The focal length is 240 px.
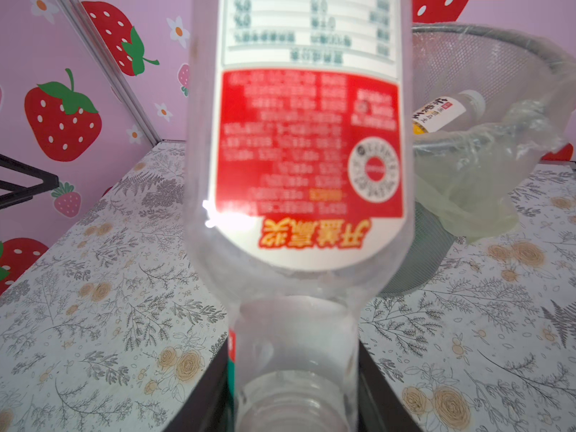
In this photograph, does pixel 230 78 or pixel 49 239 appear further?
pixel 49 239

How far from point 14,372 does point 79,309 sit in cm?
11.4

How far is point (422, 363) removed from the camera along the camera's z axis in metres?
0.323

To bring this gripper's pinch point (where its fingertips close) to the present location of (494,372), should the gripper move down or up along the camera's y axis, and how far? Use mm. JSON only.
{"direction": "down", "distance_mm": 136}

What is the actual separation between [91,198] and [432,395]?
930mm

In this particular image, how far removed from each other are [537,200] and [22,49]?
114.0 cm

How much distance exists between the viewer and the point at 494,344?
0.321m

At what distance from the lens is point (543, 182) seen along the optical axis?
463 mm

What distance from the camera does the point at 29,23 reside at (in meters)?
0.569

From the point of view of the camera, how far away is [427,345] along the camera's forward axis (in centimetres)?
33.5

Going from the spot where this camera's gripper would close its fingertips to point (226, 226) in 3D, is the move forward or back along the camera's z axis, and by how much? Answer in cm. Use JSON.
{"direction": "back", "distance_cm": 4.7}

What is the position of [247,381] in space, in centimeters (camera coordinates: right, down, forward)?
(-1.1, 4.1, 6.5)

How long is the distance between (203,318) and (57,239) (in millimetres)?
564

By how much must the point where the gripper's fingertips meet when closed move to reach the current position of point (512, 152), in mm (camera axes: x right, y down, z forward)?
(143, -87, 56)

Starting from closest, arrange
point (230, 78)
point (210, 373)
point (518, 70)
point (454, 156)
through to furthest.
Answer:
point (230, 78), point (210, 373), point (454, 156), point (518, 70)

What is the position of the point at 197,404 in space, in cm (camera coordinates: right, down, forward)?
(-2.3, 4.5, 6.4)

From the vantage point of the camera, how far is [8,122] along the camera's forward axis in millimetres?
563

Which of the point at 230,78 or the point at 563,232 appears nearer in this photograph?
the point at 230,78

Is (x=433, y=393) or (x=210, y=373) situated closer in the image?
(x=210, y=373)

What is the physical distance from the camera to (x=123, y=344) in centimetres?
42.1

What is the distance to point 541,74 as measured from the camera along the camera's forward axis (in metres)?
0.205

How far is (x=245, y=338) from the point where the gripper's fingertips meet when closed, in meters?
0.040

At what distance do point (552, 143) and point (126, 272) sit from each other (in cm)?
64.2

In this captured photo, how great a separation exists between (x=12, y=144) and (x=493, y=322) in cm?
100.5

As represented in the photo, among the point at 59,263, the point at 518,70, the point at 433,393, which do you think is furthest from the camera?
the point at 59,263

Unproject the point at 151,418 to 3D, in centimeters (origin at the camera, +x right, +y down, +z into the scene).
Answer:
(-18.9, 26.2, 34.6)

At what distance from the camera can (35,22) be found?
0.578 m
